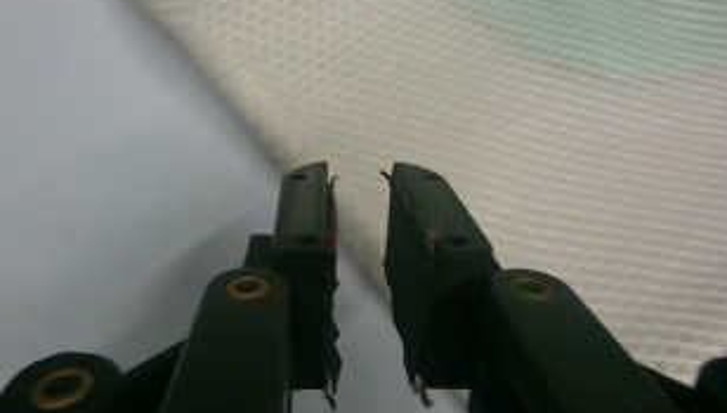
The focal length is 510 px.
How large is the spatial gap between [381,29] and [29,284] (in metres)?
0.125

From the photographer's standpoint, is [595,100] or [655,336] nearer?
[655,336]

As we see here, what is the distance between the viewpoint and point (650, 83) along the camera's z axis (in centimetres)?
17.8

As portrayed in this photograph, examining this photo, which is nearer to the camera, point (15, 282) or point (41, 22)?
point (15, 282)

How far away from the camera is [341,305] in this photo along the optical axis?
0.131m

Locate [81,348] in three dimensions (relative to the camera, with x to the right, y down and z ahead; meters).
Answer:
(-0.066, 0.033, 0.113)

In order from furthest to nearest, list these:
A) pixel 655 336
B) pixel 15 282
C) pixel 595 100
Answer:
pixel 595 100 > pixel 655 336 > pixel 15 282

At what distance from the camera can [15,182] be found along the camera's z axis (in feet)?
0.416

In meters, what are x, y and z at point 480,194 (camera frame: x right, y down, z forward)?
(0.033, -0.003, 0.150)

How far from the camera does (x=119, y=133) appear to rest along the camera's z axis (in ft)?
0.454

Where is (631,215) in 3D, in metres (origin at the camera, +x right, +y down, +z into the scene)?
(0.077, 0.003, 0.157)

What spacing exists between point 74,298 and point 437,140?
10.7cm

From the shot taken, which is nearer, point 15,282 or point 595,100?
point 15,282

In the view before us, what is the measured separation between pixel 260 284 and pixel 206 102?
0.307 ft

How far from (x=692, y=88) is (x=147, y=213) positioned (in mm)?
178

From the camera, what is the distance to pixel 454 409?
12.5cm

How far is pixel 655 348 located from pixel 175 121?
0.143 metres

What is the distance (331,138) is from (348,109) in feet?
0.037

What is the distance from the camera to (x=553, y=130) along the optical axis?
0.165 metres

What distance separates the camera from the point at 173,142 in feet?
0.461

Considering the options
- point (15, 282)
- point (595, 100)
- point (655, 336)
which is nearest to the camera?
point (15, 282)

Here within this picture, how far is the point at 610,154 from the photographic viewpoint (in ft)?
0.540

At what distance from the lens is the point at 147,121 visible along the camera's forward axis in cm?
14.2
